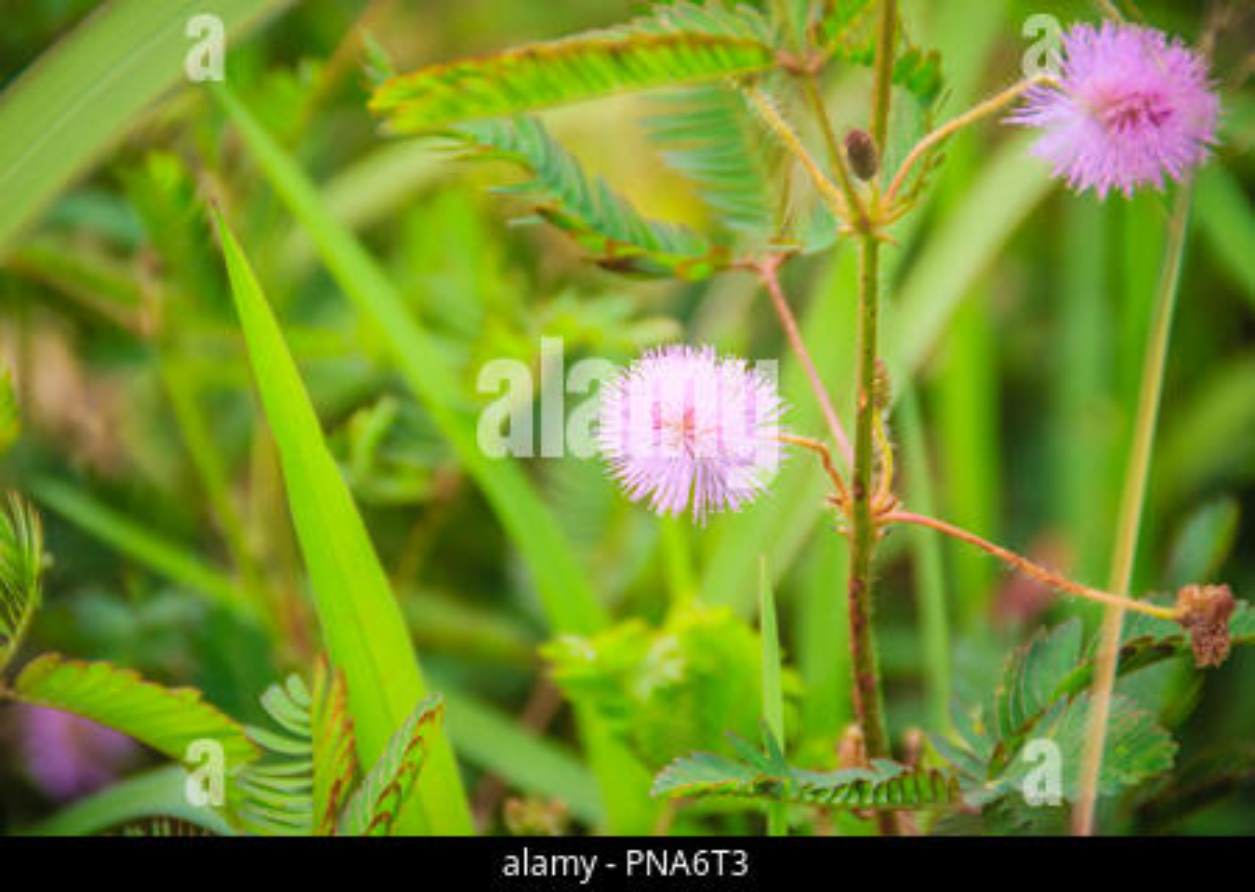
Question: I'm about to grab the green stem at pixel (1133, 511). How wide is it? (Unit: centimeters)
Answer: 0.2 cm

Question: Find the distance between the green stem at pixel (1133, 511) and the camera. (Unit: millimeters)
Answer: 179 mm

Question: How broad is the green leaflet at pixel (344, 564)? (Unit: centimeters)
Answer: 0.7 cm

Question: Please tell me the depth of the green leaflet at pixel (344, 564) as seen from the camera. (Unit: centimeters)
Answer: 19.0 cm

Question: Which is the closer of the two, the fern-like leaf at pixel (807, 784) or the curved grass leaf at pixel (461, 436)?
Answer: the fern-like leaf

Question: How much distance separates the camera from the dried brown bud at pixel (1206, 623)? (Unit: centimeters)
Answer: 16.0 cm

